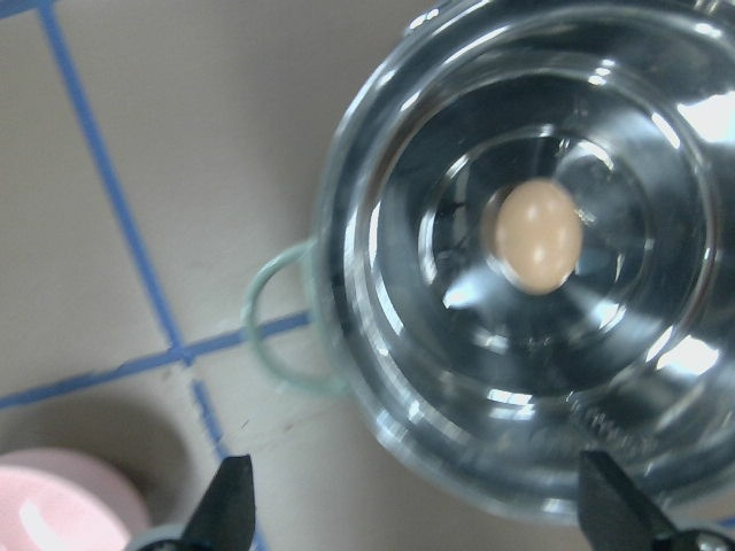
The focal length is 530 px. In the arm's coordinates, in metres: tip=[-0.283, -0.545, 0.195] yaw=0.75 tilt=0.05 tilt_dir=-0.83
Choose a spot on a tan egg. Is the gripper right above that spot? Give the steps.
Tan egg: pixel (536, 229)
Going straight down, the gripper lands at: (389, 316)
Offset right in the image ≈ 0.072 m
Offset up in the image ≈ 0.063 m
Image right, in the arm's axes = (cos(yaw), sin(yaw)) = (cos(0.75), sin(0.75)) = (0.732, 0.682)
Image up, in the arm's axes = (-sin(yaw), cos(yaw)) = (-0.682, 0.732)
Move = offset right × image right + offset up × image up = 0.072 × (0.732, 0.682) + 0.063 × (-0.682, 0.732) = (0.010, 0.095) m
New position = tip + move = (-0.283, -0.545) + (0.010, 0.095) = (-0.273, -0.450) m
Distance to move = √(0.010² + 0.095²) = 0.096 m
Lined up (within 0.02 m)? 0.096 ≥ 0.02, so no
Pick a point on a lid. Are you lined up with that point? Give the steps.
Lid: pixel (486, 379)
Going straight down, the gripper lands at: (389, 316)
Offset right in the image ≈ 0.054 m
Offset up in the image ≈ -0.024 m
Image right, in the arm's axes = (cos(yaw), sin(yaw)) = (cos(0.75), sin(0.75)) = (0.732, 0.682)
Image up, in the arm's axes = (-sin(yaw), cos(yaw)) = (-0.682, 0.732)
Move = offset right × image right + offset up × image up = 0.054 × (0.732, 0.682) + (-0.024) × (-0.682, 0.732) = (0.056, 0.019) m
New position = tip + move = (-0.283, -0.545) + (0.056, 0.019) = (-0.227, -0.526) m
Distance to move = √(0.056² + 0.019²) = 0.059 m
Lined up (within 0.02 m)? 0.059 ≥ 0.02, so no
